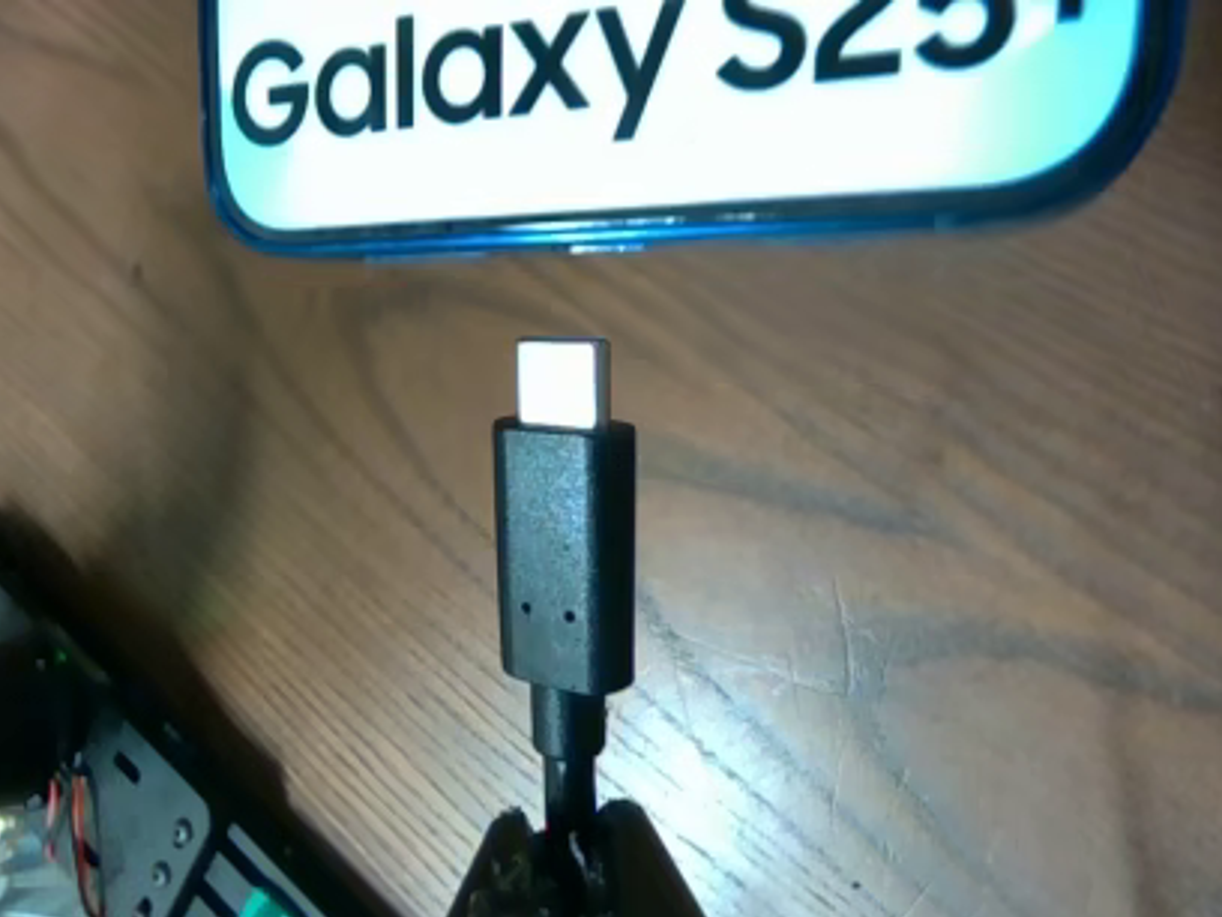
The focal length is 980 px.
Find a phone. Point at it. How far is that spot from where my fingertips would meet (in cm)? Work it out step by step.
Where the fingertips would meet: pixel (539, 892), depth: about 9.5 cm
Phone: pixel (441, 124), depth: about 7.5 cm
Ahead = object depth - fingertip depth = 7.5 - 9.5 = -2.0 cm
Right of the fingertips: about -0.7 cm
Down from the fingertips: about -6.7 cm
Total distance = sqrt(ahead^2 + right^2 + down^2) = sqrt((-2.0)^2 + (-0.7)^2 + (-6.7)^2) = 7.0 cm
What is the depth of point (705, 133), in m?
0.067
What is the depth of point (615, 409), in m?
0.297
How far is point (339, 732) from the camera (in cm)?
34.0
